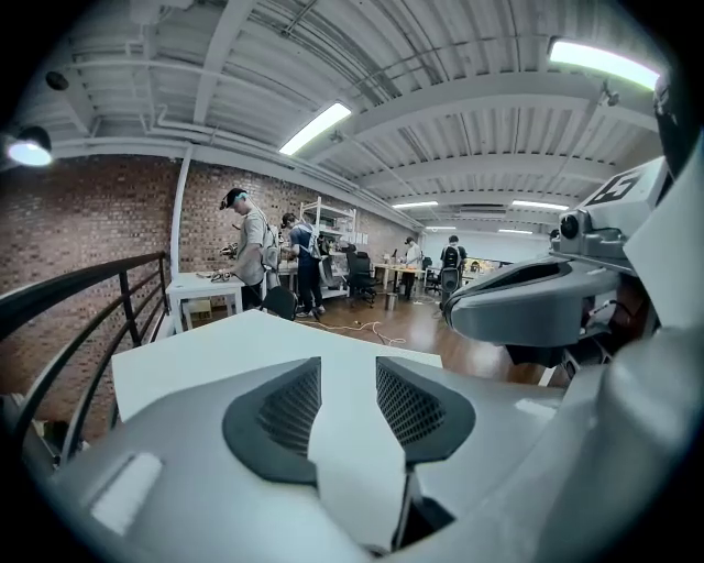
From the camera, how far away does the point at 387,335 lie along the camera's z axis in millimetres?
2178

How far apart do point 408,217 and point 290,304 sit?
516.5cm

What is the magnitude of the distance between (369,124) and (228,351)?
8.162ft

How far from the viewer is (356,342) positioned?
1.781 ft

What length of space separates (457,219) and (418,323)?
4403mm

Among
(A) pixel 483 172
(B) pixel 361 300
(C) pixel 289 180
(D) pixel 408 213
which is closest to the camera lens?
(A) pixel 483 172

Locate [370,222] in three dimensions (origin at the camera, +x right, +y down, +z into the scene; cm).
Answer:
(54.5, -173.5, 488.1)

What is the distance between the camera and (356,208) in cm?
433.6

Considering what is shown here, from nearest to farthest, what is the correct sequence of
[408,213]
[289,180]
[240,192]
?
1. [240,192]
2. [289,180]
3. [408,213]

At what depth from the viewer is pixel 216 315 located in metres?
2.10

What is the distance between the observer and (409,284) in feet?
14.04

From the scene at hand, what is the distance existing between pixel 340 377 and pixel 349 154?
3.48m

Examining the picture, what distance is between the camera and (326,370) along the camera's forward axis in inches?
15.84

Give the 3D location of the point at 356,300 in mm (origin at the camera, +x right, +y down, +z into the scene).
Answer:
(106, 466, 3650)

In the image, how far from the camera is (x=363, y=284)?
333.2 cm

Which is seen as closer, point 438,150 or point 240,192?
point 240,192

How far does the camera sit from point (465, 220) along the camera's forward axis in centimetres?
479.1

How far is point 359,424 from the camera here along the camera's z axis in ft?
0.83

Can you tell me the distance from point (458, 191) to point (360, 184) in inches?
104.74

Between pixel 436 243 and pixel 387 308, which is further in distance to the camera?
pixel 436 243

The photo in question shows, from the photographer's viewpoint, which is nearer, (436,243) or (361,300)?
(361,300)

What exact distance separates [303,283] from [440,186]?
13.523 feet

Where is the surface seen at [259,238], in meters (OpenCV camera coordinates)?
(-0.736, -0.331, 1.199)
